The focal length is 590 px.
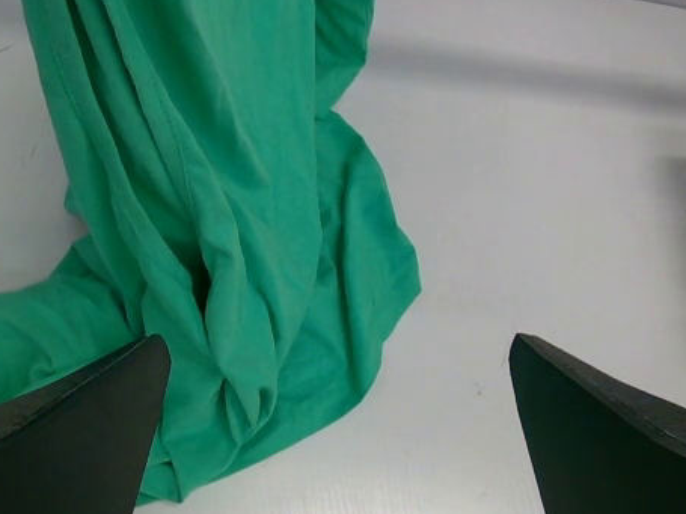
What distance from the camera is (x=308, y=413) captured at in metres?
0.395

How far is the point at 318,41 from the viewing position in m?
0.485

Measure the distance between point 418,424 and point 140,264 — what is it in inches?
9.01

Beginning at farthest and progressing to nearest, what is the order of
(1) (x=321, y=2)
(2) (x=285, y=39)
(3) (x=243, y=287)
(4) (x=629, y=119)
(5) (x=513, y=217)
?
(4) (x=629, y=119)
(5) (x=513, y=217)
(1) (x=321, y=2)
(2) (x=285, y=39)
(3) (x=243, y=287)

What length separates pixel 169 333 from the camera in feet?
1.043

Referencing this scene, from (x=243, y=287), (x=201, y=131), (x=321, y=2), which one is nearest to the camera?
(x=201, y=131)

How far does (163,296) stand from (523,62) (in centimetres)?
49.8

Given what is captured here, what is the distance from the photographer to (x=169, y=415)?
340mm

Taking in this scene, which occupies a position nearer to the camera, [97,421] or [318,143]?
[97,421]

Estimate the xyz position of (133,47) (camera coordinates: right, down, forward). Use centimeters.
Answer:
(-7.2, -7.2, 20.5)

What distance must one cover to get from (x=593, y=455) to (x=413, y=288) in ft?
1.177

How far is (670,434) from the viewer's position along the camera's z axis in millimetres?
83

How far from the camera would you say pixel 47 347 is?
340 mm

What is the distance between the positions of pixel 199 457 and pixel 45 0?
249 millimetres

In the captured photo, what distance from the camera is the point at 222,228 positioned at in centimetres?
28.0

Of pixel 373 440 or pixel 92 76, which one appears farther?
pixel 373 440

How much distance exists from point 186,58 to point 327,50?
0.913 feet

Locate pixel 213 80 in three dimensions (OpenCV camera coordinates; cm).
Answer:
(-5.4, -7.3, 24.7)

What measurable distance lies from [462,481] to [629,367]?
184mm

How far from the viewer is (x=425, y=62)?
597mm

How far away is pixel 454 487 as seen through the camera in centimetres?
39.8

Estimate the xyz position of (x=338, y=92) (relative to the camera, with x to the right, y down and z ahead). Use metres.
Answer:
(-0.004, -0.136, 0.498)

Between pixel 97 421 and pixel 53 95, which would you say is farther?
pixel 53 95
